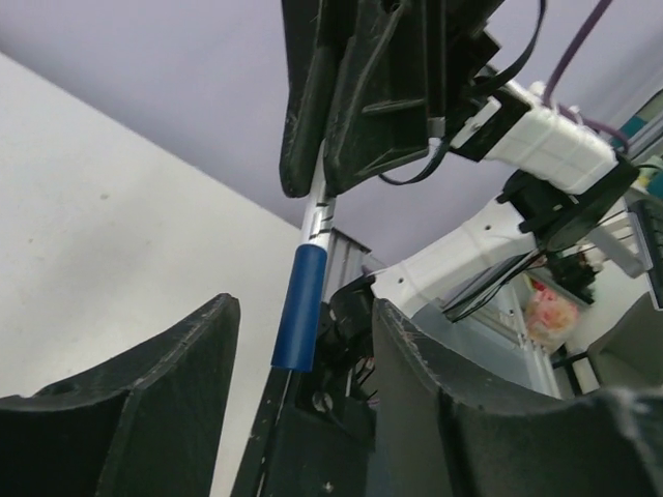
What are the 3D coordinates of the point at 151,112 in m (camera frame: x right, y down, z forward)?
(-0.321, -0.243, 0.790)

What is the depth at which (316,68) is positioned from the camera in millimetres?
170

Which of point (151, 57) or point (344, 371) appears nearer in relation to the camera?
point (344, 371)

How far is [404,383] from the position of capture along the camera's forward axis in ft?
0.27

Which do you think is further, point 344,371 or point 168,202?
point 168,202

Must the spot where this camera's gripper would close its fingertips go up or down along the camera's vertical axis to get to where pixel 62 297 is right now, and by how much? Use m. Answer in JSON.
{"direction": "down", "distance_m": 0.038}

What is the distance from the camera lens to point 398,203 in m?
0.85

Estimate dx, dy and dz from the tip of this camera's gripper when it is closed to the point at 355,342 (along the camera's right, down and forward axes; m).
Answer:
(0.040, 0.100, 0.421)

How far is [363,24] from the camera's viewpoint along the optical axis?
0.561 ft

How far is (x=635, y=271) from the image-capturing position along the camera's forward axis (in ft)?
2.54

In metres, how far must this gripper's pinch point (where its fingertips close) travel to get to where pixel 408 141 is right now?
0.09

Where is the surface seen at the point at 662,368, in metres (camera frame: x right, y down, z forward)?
(1.628, 0.589, 2.227)

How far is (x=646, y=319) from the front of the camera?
217.9 centimetres

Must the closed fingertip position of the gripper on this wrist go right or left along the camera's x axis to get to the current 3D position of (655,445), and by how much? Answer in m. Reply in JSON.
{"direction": "right", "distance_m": 0.033}

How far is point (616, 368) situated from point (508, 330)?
150.7 centimetres

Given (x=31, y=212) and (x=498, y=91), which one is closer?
(x=498, y=91)

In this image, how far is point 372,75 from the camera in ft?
0.58

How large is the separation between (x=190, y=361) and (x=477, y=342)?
2.941 feet

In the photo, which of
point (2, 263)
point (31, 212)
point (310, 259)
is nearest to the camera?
point (310, 259)

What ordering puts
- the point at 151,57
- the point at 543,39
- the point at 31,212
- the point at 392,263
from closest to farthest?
the point at 31,212
the point at 543,39
the point at 151,57
the point at 392,263

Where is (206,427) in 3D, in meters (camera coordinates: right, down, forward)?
(-0.030, 0.043, 0.107)

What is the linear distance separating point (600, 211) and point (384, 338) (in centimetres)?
46.5

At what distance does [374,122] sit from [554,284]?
1419 millimetres

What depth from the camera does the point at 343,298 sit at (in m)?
0.58

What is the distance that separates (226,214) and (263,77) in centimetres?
23.5

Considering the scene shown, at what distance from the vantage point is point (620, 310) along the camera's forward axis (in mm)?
2382

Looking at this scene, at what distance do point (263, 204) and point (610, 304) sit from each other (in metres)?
2.31
